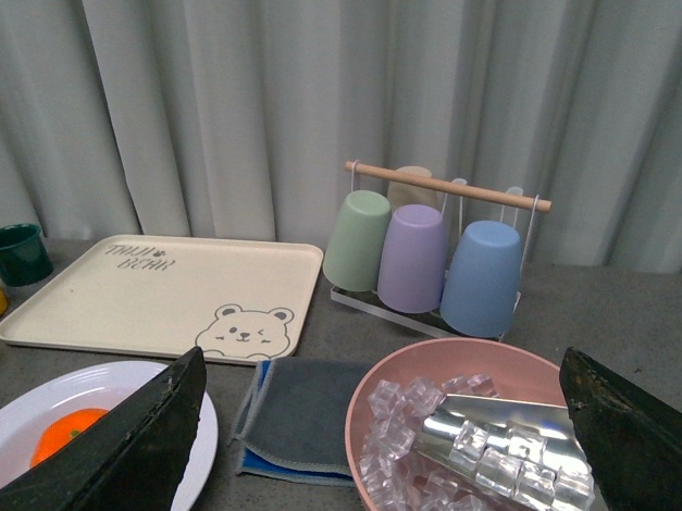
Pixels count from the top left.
From this vantage point, how far off is the plate @ (34, 413)?
Answer: 40.1 centimetres
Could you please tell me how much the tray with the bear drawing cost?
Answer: Sorry, the photo can't show its price.
From this vantage point, how far off is pixel (133, 383)?
Answer: 43.9 centimetres
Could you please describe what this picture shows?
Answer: Two dark gripper fingers reach over a dark grey surface with a pink bowl of clear ice-like cubes and a shiny metal object, a folded grey cloth, a white plate with an orange item, a cream tray with a bear drawing, and pastel cups hanging on a rack in front of a grey curtain.
Distance from camera to pixel (615, 272): does it exceed 160 centimetres? (Y/N)
Answer: N
Identify whichever of the pink ice bowl @ (434, 358) and the cup rack @ (460, 189) lies farther from the camera.
Answer: the cup rack
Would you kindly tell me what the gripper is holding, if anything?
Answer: It doesn't appear to be holding anything.
